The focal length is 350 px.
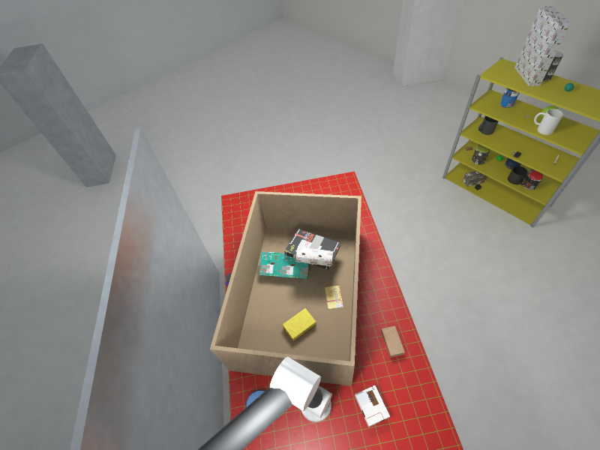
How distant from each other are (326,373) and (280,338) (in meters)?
0.24

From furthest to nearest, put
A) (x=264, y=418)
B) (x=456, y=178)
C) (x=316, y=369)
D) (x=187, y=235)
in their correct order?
(x=456, y=178), (x=187, y=235), (x=316, y=369), (x=264, y=418)

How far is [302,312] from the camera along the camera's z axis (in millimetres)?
1206

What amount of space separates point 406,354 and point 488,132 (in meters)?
1.64

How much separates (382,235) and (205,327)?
4.016 feet

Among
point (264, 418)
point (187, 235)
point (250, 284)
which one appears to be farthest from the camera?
point (187, 235)

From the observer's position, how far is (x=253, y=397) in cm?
105.1

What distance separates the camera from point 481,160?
7.309 feet

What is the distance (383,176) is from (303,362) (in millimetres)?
1870

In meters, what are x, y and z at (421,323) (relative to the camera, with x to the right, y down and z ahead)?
(0.655, 0.533, 1.865)

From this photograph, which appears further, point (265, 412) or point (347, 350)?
point (347, 350)

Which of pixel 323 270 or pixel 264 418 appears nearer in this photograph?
pixel 264 418

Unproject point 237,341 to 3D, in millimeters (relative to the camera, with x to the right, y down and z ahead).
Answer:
(-213, 396, 1171)

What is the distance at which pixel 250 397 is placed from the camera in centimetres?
105.0

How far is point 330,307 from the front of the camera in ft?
4.07

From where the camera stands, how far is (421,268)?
6.785 ft

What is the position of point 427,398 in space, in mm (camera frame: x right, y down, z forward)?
(383, 524, 1041)

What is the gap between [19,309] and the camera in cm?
212.7

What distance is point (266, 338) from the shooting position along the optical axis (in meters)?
1.19

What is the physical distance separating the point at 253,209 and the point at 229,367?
1.765 ft

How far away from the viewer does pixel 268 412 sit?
2.123 ft

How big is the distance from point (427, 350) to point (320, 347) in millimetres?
888
